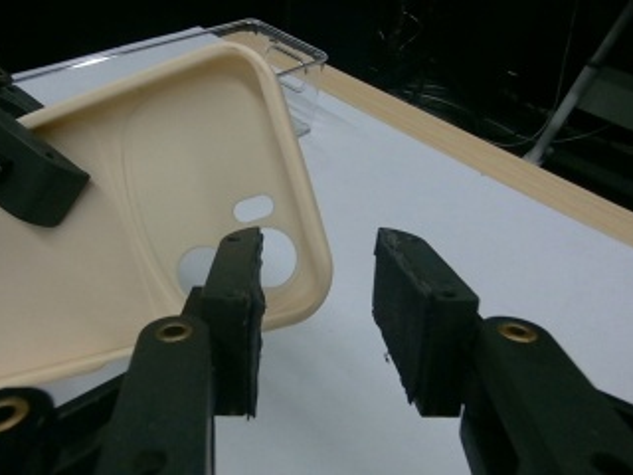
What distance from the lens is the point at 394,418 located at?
0.231m

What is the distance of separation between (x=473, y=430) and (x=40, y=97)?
453 mm

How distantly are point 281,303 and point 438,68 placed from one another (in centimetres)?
198.5

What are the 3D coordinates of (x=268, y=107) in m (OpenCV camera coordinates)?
(-0.014, -0.038, 0.125)

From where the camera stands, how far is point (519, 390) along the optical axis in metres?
0.056

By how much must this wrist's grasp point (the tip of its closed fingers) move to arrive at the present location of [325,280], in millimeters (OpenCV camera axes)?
(3, 7, 19)

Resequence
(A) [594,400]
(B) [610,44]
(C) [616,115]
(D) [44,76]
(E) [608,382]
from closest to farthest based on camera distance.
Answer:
(A) [594,400], (E) [608,382], (D) [44,76], (B) [610,44], (C) [616,115]

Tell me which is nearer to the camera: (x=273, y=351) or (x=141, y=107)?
(x=141, y=107)

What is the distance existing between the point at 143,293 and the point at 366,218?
22.5cm

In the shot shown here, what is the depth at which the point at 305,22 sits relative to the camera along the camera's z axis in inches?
61.24

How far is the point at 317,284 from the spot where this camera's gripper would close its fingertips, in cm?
2.2

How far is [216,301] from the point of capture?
70 millimetres

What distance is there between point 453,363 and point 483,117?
6.165 feet

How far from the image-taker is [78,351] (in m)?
0.140

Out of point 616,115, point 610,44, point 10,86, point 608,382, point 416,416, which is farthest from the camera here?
point 616,115

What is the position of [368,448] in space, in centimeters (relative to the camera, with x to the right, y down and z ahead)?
(2.6, 10.6, 21.8)

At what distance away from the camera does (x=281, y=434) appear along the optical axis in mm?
215

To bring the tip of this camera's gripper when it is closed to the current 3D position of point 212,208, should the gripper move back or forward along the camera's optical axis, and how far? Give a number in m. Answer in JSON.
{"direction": "forward", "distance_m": 0.021}

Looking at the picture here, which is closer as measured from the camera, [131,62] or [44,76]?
[44,76]

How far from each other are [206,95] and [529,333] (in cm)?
10.3

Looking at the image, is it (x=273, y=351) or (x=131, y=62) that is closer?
(x=273, y=351)

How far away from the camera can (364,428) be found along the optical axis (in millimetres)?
225

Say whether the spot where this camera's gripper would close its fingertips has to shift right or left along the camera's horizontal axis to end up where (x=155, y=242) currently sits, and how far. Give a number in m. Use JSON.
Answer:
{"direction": "left", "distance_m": 0.052}

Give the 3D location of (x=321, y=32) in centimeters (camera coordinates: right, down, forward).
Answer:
(1.6, -75.8, 159.1)

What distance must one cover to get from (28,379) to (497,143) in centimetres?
176.6

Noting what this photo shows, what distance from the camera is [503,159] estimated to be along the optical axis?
470 millimetres

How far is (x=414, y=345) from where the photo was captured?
0.077 metres
